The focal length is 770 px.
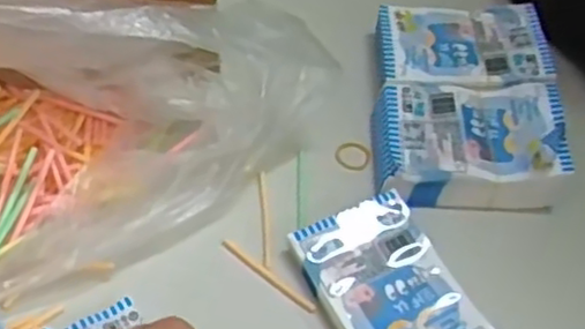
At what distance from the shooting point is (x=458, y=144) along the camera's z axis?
45.3 cm

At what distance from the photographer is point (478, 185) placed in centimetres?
45.1

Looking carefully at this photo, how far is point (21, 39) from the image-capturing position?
356 mm

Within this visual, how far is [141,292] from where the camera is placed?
415 millimetres

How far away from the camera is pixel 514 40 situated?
0.504 meters

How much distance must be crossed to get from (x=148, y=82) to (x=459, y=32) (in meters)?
0.210

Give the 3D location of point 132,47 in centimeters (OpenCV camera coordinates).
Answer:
(-8.2, -6.0, 39.2)

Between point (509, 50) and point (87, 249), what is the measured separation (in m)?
0.291

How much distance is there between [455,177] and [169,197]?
0.535 feet

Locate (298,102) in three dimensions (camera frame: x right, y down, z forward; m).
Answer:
(0.003, -0.036, 0.446)

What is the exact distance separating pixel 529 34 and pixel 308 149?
16.4 centimetres

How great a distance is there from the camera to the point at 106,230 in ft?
1.350

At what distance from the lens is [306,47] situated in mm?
430

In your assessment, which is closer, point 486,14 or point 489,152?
point 489,152

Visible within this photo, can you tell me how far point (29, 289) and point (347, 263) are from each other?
6.76 inches

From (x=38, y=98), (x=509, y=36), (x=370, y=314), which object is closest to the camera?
(x=370, y=314)

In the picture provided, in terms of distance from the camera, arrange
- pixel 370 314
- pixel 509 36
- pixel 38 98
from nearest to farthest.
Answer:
pixel 370 314 → pixel 38 98 → pixel 509 36

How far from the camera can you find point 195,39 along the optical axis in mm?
376

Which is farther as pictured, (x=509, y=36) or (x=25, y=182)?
(x=509, y=36)

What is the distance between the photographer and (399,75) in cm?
48.4

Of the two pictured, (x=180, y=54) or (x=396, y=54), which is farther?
(x=396, y=54)

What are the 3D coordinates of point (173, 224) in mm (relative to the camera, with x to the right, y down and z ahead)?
(-64, 32, 414)

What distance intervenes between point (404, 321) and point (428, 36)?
19.7 centimetres
